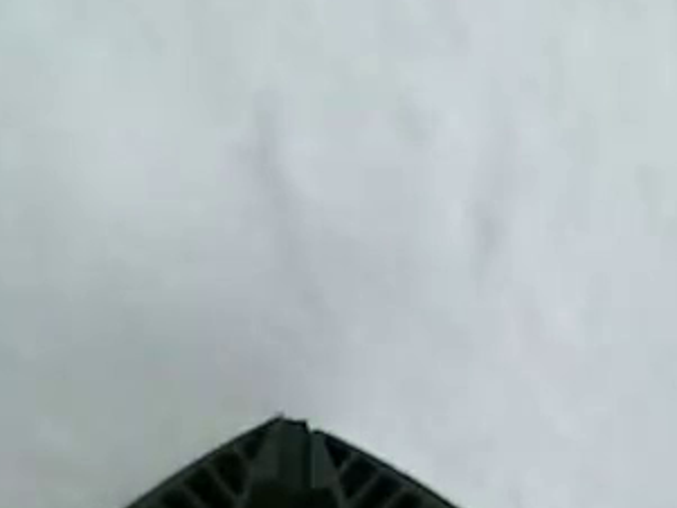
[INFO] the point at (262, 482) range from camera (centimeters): 11.4
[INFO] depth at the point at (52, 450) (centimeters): 13.7
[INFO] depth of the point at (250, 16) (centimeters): 13.5
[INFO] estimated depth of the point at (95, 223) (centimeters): 13.6
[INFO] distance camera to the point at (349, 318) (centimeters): 13.3
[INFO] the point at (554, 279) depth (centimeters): 13.0
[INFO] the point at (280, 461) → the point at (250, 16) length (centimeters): 5.8
